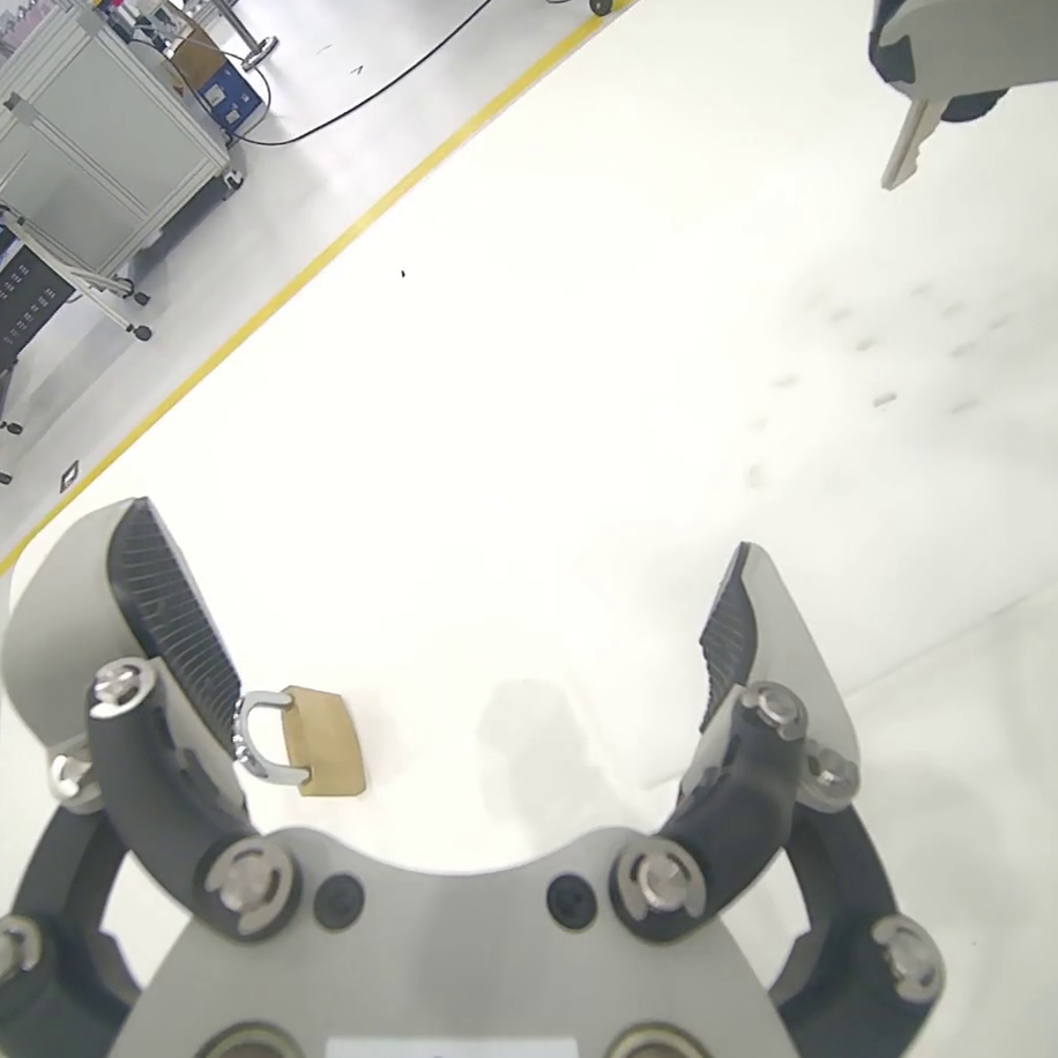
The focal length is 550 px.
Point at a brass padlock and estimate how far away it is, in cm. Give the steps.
Location: (322, 746)
Edge pixels: (299, 687), (299, 790)
Size in the image = 790 − 687 = 103 px
Physical size ≈ 4.0 cm
Distance = focal length × physical size ÷ size in the image = 550 × 4.0 ÷ 103 = 21.4 cm
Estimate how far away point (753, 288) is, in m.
0.23
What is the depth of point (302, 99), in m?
2.67
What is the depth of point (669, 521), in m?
0.21
